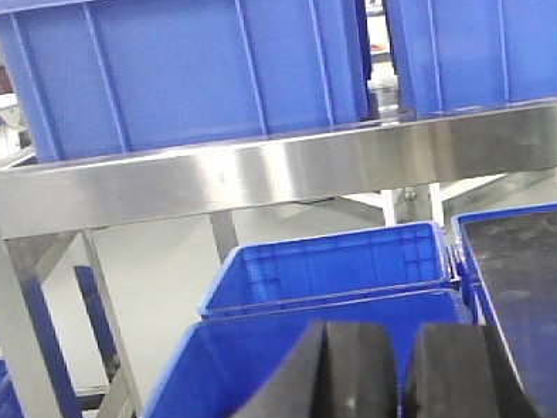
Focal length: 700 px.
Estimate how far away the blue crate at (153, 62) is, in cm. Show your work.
True size ≈ 32.4 cm
Endpoints: (12, 82), (359, 35)
Apparent size = √((359 − 12)² + (82 − 35)²) = 350 px
Distance = focal length × true size / apparent size = 700 × 32.4 / 350 = 64.8 cm
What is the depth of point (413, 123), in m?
0.626
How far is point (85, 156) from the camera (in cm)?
67.5
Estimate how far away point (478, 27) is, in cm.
66.1
